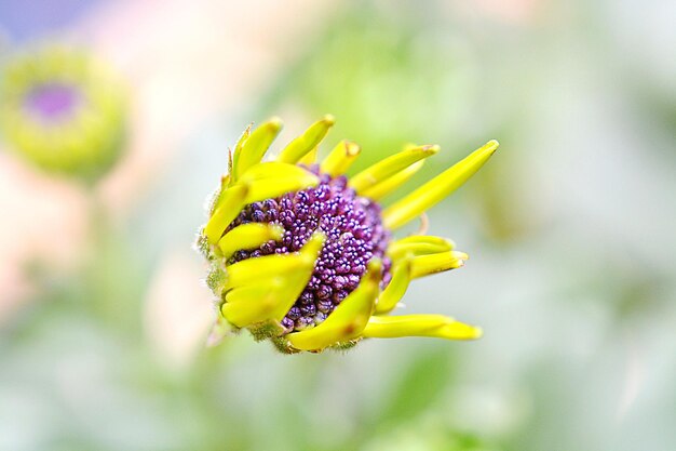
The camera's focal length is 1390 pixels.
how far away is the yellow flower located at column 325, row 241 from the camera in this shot ~0.119 m
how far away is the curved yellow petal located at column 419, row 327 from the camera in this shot ~0.115 m
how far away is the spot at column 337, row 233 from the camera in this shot ~0.120 m
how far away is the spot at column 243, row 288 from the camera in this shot ~0.111 m
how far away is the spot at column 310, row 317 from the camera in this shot ~0.116 m
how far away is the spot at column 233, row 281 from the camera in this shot ~0.113 m
